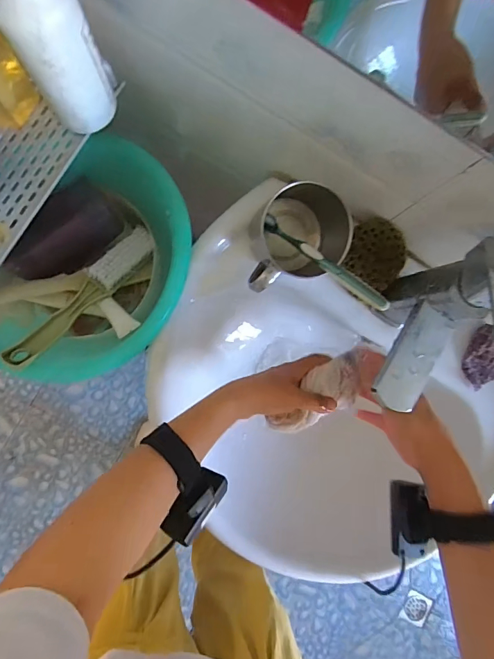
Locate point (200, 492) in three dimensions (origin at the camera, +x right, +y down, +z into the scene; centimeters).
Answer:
(-4.3, 15.1, 36.4)

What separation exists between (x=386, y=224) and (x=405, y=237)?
28 mm

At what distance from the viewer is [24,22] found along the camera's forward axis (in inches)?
11.35

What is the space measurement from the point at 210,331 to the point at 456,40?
465 millimetres

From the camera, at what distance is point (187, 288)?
45.2 cm

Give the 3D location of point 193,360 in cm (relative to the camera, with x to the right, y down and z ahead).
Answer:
(-6.7, 3.9, 49.8)

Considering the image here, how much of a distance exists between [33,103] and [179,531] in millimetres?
451

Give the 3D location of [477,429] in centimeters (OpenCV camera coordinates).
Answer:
(30.0, 13.0, 51.3)

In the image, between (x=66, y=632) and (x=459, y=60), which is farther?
(x=459, y=60)

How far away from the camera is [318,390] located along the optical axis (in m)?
0.447

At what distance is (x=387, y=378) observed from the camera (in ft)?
1.245

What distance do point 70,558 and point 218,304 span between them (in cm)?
29.0

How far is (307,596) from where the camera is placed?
1226mm

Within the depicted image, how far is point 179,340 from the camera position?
1.520ft

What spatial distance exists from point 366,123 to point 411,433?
28.3 centimetres

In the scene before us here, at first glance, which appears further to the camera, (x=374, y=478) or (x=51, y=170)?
(x=374, y=478)

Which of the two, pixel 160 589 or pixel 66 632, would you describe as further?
pixel 160 589

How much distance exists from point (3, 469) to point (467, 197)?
127.7 centimetres

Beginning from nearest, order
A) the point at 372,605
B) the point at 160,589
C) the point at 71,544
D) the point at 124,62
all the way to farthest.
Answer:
the point at 71,544 → the point at 124,62 → the point at 160,589 → the point at 372,605

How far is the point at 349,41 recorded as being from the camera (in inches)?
19.80

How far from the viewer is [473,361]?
0.504m

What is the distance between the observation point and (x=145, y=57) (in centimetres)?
41.5

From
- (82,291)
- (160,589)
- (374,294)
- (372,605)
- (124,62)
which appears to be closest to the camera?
(374,294)
